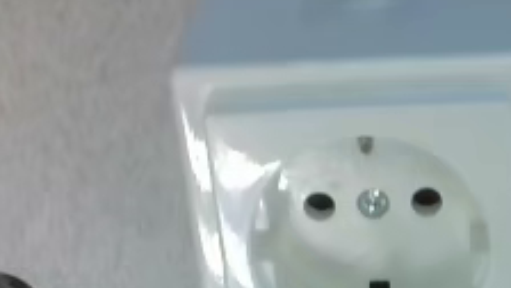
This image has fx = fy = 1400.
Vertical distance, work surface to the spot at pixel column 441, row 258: 0.038 m
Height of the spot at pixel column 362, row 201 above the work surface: 0.035 m
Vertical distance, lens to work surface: 0.259 m
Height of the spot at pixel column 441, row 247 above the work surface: 0.037 m
